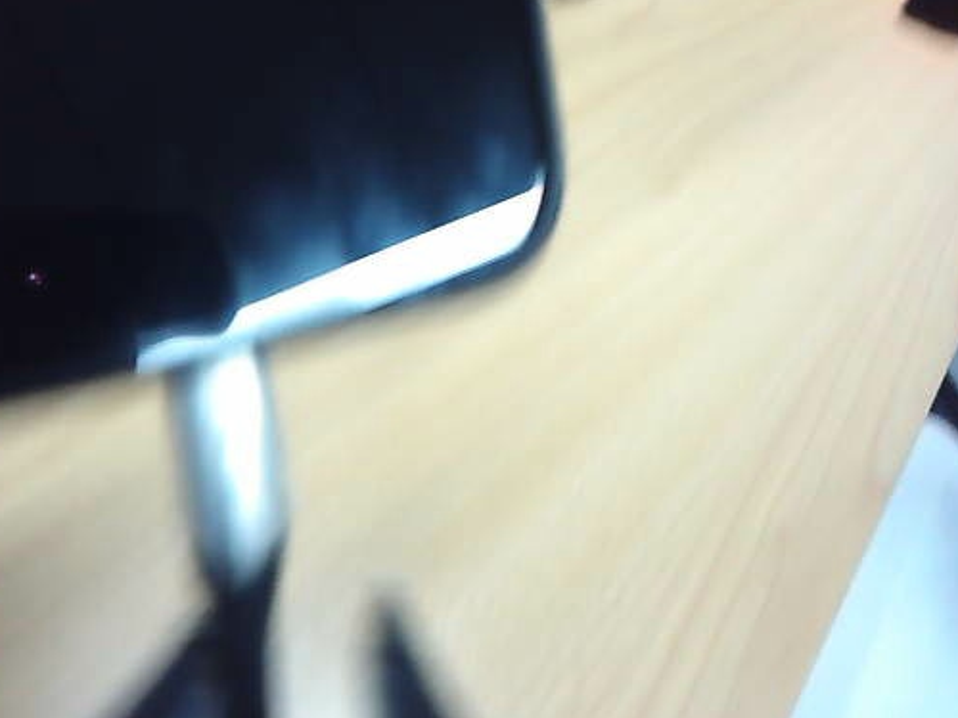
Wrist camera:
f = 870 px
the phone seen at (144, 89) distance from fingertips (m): 0.06
